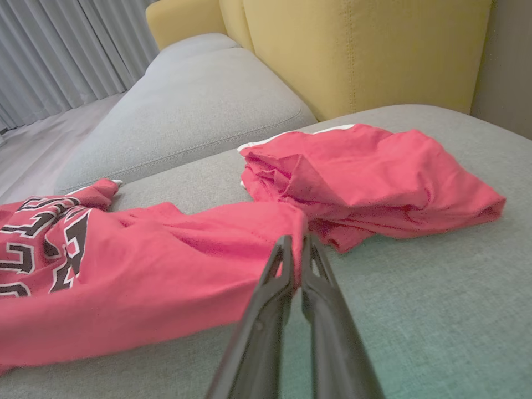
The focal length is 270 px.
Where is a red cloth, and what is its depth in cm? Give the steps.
Position in the image: (374, 180)
Edges: (254, 198), (472, 174)
Apparent size = √((472 − 254)² + (198 − 174)²) = 219 px
True size ≈ 15.6 cm
Distance from the camera = focal length × true size / apparent size = 270 × 15.6 / 219 = 19.2 cm
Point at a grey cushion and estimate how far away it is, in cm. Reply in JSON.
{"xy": [500, 305], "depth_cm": 15.4}
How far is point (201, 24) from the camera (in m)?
2.183
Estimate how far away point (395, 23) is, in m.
0.440
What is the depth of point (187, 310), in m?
0.123
